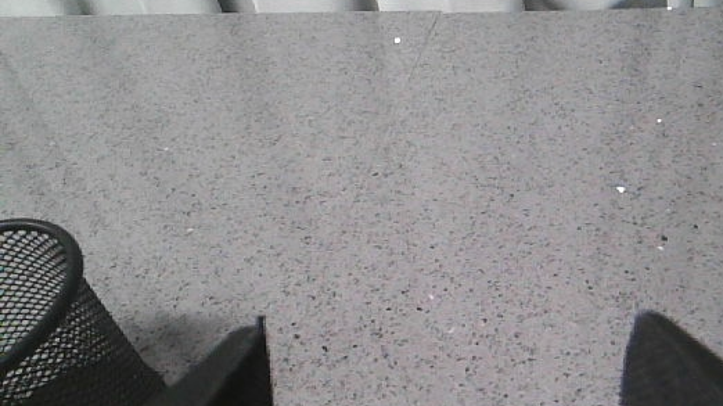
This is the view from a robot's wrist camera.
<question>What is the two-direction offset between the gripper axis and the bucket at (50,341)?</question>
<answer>0.144 m to the left, then 0.069 m down.</answer>
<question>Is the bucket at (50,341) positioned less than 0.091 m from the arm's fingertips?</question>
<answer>No.</answer>
